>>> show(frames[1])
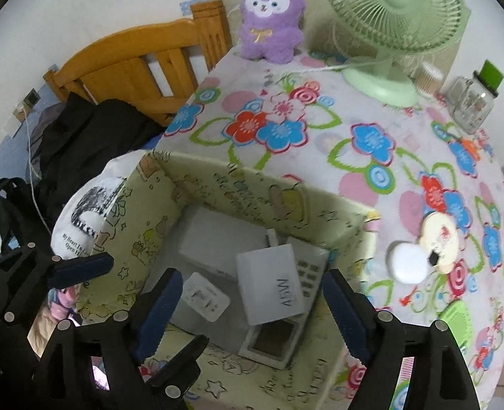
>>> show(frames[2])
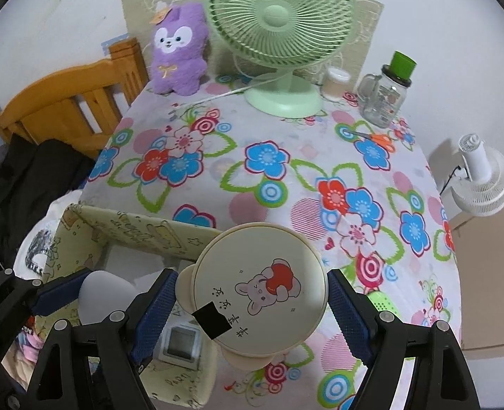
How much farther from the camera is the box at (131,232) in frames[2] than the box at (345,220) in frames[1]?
50 mm.

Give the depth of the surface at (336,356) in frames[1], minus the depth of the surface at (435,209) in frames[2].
-226 mm.

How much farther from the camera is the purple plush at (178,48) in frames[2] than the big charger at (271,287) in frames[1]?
200 mm.

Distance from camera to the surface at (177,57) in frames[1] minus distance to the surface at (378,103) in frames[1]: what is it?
Around 171 mm.

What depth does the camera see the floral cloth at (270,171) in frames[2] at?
Around 336 mm.

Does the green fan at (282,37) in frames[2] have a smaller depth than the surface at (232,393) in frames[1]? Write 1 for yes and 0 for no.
0

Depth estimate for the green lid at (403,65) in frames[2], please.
Around 282 mm.

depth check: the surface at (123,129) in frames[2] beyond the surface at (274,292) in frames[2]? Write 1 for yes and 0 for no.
1

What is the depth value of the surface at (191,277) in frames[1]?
Around 167 mm.

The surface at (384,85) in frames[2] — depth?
Around 341 mm.

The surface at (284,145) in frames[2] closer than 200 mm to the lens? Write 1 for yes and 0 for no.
0

